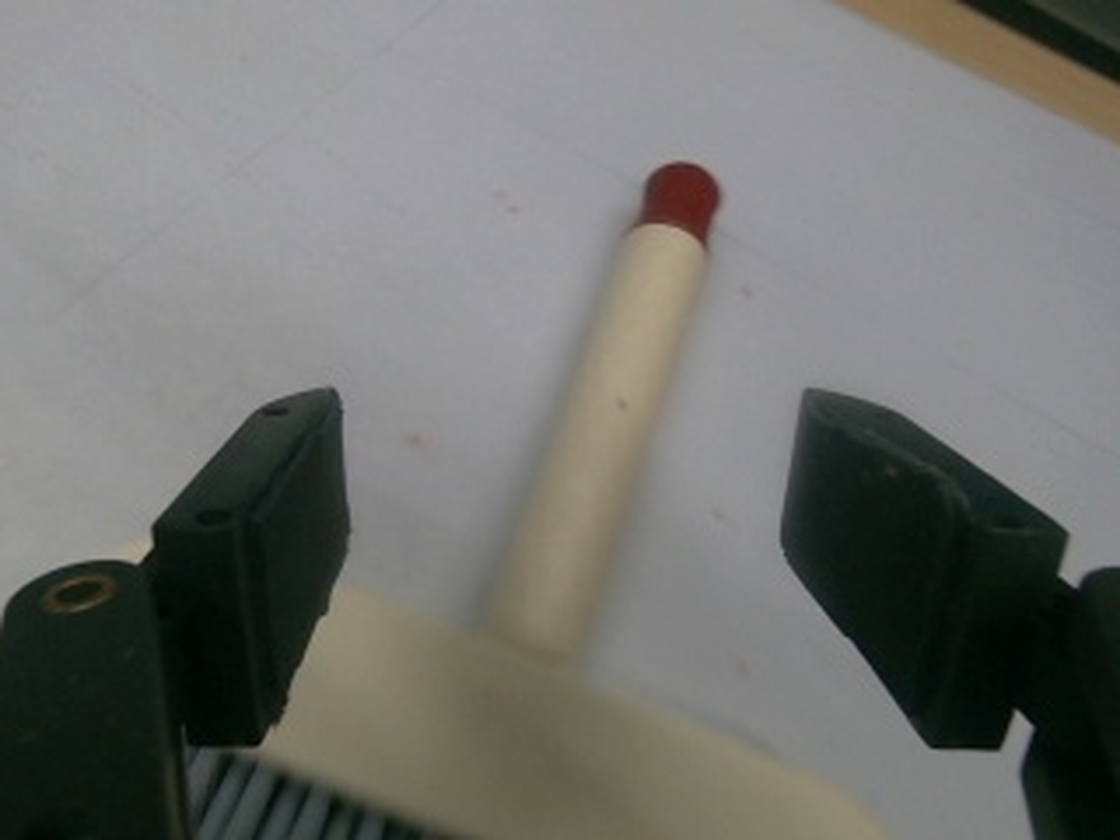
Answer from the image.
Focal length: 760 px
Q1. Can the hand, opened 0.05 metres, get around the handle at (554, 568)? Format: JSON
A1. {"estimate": true}

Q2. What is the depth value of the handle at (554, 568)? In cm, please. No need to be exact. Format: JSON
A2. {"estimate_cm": 16}

